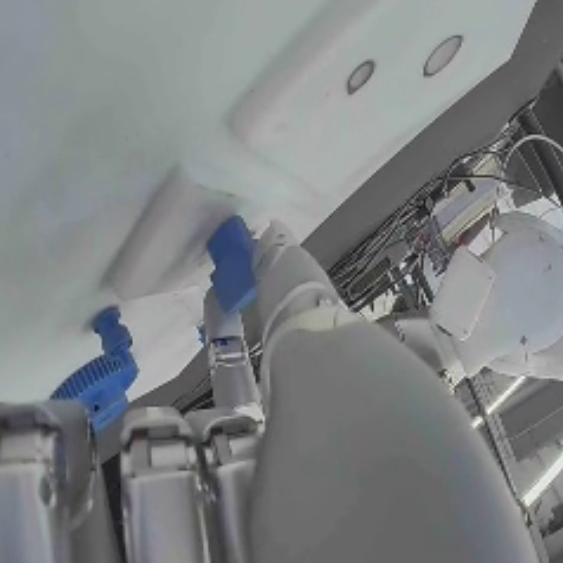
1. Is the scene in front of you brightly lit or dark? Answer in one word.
Bright
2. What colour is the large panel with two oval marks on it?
White or pale grey
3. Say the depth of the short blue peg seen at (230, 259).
Approximately 13.5 centimeters.
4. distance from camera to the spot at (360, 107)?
Approximately 13.6 centimeters.
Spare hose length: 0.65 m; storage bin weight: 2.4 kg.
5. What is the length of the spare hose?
0.65 m
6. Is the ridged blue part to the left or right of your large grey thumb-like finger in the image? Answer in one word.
Left
